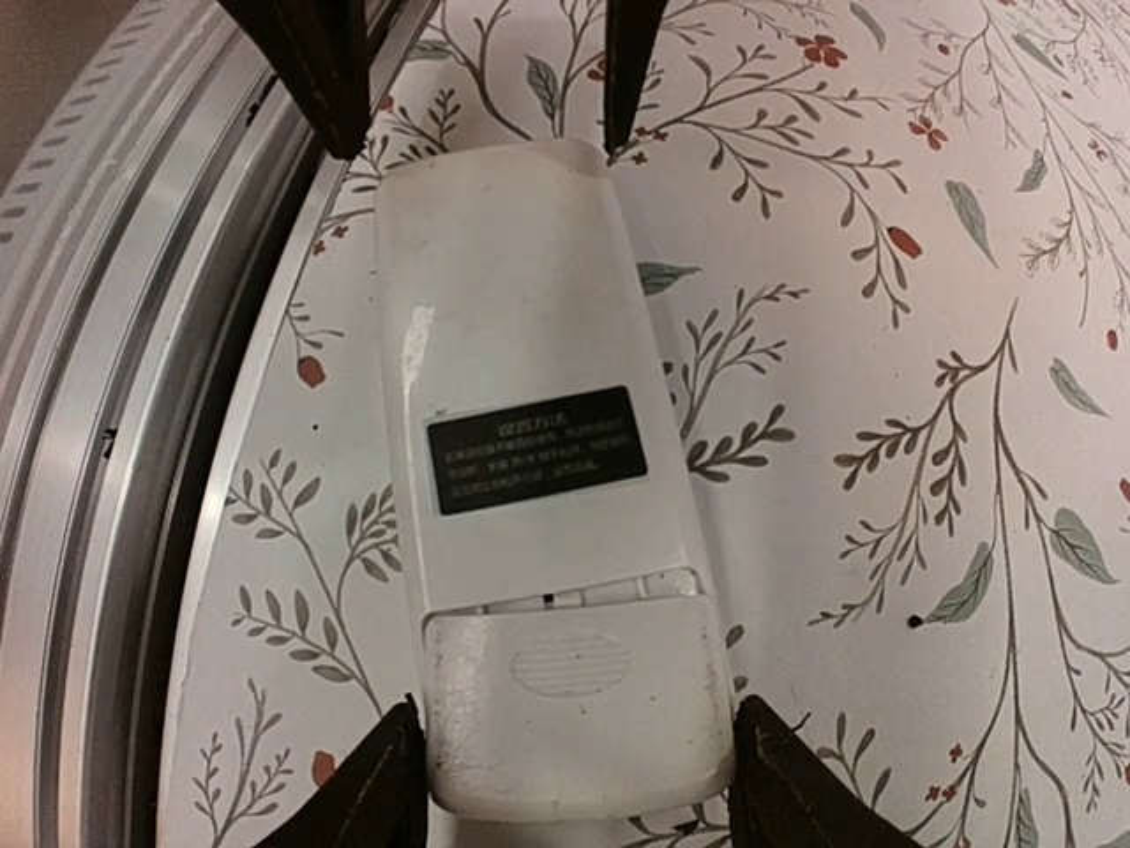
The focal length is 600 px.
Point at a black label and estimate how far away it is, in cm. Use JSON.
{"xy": [558, 446], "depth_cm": 10.6}
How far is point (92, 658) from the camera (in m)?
0.106
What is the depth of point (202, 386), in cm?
13.6
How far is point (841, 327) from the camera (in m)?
0.134
